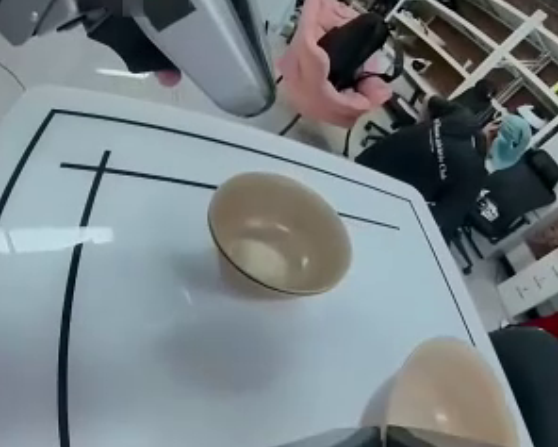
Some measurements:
### Determine whether the point at <381, 347> is positioned at a distance of less than 0.14m from the camera. (yes/no)
no

### how far away is the point at <259, 238> from the camera in this shot
It's roughly 0.266m from the lens.

### How far does the camera sit from the point at <227, 74>?
Approximately 0.133m.

### What's the spatial distance between the point at <381, 347> and the point at <272, 236>?
They're about 0.149m apart.

### Pick the nearer of the point at <551, 281> and the point at <170, 225>.
The point at <170, 225>, I think.

### The point at <272, 236> is how far from the camera?
Roughly 0.270m from the viewpoint.

